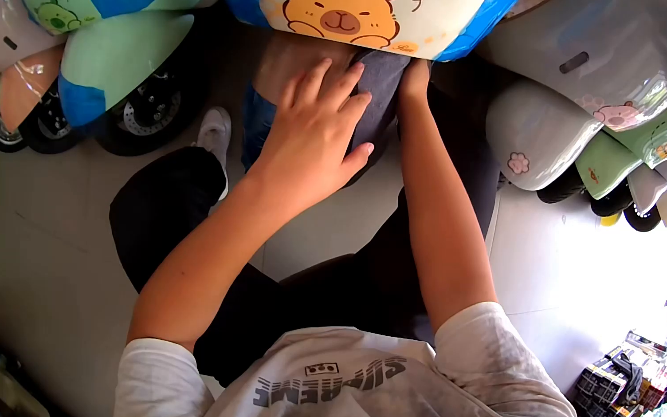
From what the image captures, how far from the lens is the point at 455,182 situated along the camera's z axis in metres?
0.325

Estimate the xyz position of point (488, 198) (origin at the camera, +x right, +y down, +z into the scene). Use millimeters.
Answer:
(253, -13, 397)

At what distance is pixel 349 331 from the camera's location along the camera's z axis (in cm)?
38.8

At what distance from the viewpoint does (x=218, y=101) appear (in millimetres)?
717

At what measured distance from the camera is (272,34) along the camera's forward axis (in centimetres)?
32.4

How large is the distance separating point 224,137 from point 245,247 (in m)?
0.593

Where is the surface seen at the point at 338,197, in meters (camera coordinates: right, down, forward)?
(0.019, -0.039, 0.991)

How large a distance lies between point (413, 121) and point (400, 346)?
0.324m

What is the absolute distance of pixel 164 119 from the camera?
2.059 feet

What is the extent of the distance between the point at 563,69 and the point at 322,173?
430 mm

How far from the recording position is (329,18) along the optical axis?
217 mm

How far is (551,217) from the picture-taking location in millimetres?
924

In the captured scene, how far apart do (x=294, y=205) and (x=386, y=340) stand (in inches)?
10.39

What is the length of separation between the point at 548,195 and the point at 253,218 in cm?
99.7

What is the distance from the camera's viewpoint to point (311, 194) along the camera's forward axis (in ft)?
0.819

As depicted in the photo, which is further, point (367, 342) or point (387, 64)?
point (367, 342)

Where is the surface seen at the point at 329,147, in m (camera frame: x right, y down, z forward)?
(-0.004, -0.056, 0.250)

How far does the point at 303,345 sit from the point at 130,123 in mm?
667

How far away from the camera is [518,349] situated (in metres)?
0.199
